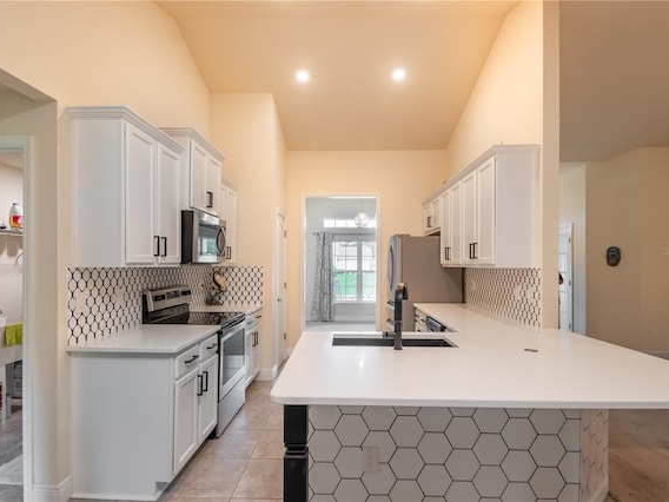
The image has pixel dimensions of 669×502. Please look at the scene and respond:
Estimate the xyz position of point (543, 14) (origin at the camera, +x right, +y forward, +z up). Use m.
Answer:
(1.52, 2.88, 1.72)

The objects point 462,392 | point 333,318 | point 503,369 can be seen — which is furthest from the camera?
point 333,318

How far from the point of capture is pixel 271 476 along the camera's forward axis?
2518mm

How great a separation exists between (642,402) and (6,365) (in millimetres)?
4697

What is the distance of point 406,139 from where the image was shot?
18.4ft

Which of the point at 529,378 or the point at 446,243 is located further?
the point at 446,243

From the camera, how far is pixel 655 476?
8.53ft

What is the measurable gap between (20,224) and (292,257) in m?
3.24

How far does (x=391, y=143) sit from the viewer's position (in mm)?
5684

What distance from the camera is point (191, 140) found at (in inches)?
125

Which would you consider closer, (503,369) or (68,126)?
(503,369)

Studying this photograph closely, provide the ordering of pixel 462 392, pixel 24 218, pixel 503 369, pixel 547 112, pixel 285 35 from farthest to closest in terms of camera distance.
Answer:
1. pixel 285 35
2. pixel 547 112
3. pixel 24 218
4. pixel 503 369
5. pixel 462 392

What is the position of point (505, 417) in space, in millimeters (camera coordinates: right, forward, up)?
(870, 2002, -847)

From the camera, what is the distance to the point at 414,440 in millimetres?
2022

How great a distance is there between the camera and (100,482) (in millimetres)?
2249

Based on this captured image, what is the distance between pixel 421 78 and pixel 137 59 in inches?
117

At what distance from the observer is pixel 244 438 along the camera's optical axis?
3.05 metres

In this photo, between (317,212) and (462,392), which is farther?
(317,212)

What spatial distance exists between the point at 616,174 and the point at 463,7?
4.09 meters

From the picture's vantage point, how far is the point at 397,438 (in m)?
2.03

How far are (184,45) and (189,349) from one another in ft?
10.5

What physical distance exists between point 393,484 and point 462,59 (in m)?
4.10

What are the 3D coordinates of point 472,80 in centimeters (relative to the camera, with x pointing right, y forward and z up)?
(158, 451, 195)
